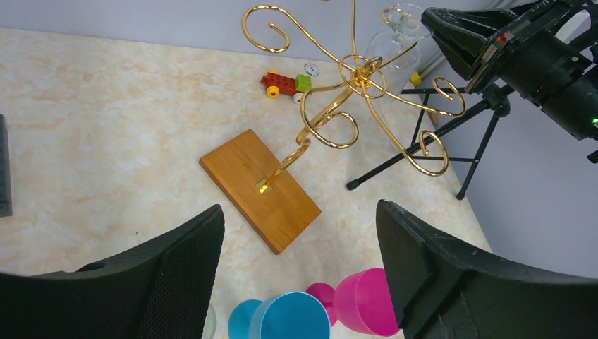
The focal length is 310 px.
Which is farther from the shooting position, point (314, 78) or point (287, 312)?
point (314, 78)

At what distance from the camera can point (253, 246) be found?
51.9 centimetres

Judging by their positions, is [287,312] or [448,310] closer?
[448,310]

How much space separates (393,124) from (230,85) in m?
0.443

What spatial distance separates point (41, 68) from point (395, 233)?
618mm

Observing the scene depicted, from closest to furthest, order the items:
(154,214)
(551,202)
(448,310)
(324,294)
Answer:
(448,310), (154,214), (324,294), (551,202)

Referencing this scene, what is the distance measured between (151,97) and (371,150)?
491 mm

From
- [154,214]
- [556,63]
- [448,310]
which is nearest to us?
[448,310]

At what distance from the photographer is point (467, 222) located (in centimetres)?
79.2

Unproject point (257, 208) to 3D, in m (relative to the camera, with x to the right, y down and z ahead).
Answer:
(-0.081, 0.068, 0.528)

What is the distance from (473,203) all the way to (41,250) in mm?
975

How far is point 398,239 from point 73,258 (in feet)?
1.506

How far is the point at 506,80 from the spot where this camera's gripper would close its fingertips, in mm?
304

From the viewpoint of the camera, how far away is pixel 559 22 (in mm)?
321

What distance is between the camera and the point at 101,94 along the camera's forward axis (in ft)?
1.675

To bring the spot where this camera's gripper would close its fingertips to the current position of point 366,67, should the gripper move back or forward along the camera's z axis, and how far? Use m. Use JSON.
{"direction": "forward", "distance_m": 0.154}

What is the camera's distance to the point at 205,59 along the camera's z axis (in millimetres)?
637

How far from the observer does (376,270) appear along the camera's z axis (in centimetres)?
41.1

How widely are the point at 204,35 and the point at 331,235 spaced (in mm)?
478

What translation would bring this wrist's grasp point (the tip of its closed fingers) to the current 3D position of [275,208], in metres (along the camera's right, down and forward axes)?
(-0.051, 0.050, 0.393)

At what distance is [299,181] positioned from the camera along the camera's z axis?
61.3 centimetres

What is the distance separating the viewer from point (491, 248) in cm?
84.8

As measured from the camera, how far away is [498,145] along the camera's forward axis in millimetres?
814

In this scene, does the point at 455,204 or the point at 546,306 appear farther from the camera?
the point at 455,204

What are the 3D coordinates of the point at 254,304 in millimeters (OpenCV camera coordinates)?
(-77, 209, 472)

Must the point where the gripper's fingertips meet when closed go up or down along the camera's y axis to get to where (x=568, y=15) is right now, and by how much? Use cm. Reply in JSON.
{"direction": "up", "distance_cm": 18.2}

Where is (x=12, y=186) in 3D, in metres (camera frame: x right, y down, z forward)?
(-0.394, 0.022, 0.407)
